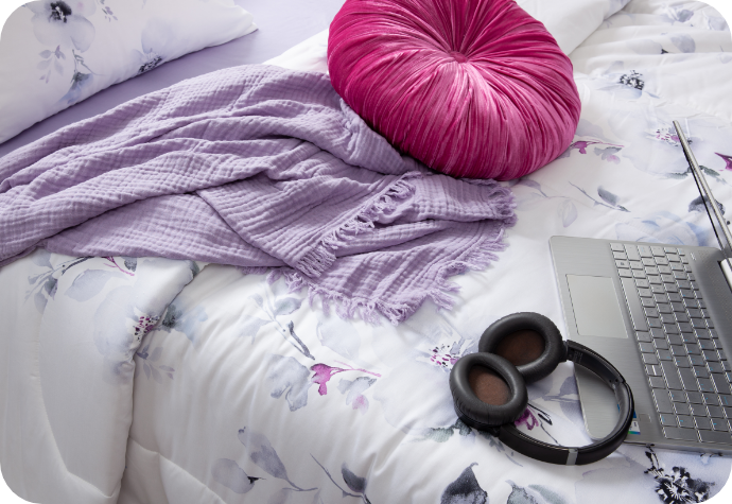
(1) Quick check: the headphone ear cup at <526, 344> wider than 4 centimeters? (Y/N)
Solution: Y
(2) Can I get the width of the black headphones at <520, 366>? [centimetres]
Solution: 15.0 centimeters
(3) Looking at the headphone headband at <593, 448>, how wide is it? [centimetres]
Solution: 13.2 centimeters
